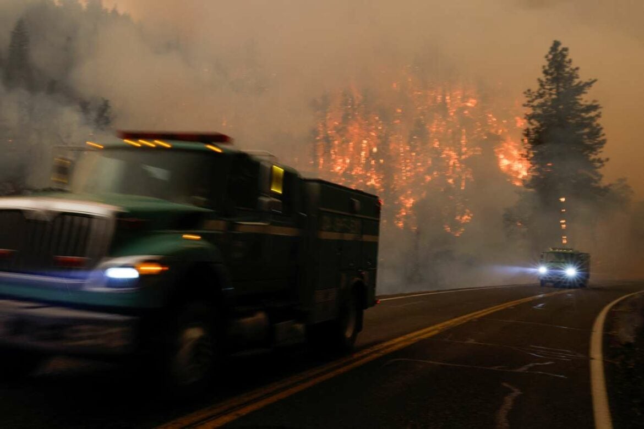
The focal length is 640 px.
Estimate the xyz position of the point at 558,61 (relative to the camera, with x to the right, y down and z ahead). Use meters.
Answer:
(24.22, -15.65, 65.06)

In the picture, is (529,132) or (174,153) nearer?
(174,153)

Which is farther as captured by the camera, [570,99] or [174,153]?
[570,99]

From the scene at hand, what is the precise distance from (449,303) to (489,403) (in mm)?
12897

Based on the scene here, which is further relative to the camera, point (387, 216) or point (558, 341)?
point (387, 216)

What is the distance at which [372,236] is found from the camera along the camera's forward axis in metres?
10.5

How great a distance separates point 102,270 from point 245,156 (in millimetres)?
2135

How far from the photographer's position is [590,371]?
28.1 feet

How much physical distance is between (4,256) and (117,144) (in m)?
1.68

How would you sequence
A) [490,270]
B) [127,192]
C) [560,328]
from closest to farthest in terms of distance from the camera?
[127,192]
[560,328]
[490,270]

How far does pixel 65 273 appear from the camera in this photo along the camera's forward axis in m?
4.96

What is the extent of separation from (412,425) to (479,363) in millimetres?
3647

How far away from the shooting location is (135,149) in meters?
6.31

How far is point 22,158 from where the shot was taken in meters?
14.3

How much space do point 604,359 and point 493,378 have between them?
3.04 metres

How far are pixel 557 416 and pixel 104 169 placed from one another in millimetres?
4984

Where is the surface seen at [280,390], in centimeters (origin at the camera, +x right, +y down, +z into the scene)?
(-41, 174, 629)

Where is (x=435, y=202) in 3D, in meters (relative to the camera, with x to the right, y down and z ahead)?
(13.70, -1.43, 76.94)

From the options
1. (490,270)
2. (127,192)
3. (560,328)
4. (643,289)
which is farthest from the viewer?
(490,270)

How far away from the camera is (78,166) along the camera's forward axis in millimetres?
6473

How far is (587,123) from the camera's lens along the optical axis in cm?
6347

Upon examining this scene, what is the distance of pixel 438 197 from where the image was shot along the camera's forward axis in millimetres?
76000

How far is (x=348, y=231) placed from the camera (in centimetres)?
919
